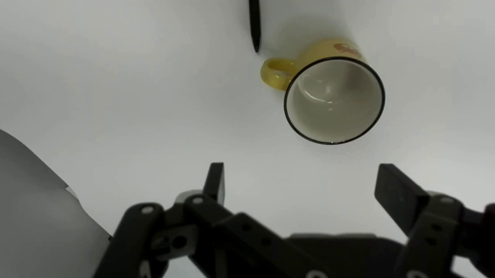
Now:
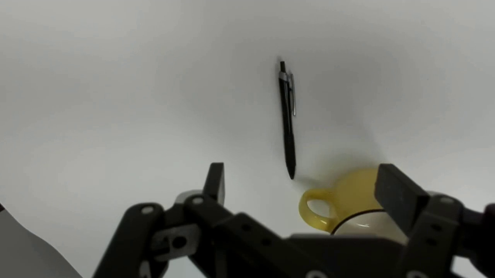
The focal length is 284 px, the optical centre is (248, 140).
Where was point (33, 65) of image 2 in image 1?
out of view
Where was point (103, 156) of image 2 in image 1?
[61, 32]
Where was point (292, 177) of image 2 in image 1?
[257, 51]
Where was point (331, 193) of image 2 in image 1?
[293, 63]
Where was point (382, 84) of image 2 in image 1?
out of view
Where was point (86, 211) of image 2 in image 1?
[50, 98]
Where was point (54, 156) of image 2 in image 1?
[7, 33]
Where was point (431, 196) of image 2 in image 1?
on the gripper
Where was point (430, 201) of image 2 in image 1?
on the gripper
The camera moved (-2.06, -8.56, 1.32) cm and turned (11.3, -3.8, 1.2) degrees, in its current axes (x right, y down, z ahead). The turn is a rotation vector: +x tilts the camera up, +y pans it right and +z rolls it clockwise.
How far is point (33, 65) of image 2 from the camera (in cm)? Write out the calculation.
Match in image 1: out of view, so can't triangulate
Depth ≈ 37.6 cm
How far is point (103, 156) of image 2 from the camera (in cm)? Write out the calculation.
Match in image 1: (61, 32)
Lens distortion: small
Without the rotation = (61, 32) rotated by (-11.3, 3.8, -1.2) degrees = (94, 99)
Parallax in y = 99 − 156 = -57 px
Pixels from centre = 99 − 140 = -41 px
Depth = (focal length × move down − pixels from centre × move ahead) / parallax = (284 × (-8.56) − (-41) × 1.32) / (-57) = (-2431.04 − (-54.12)) / (-57) = -2376.92 / (-57) = 41.7 cm
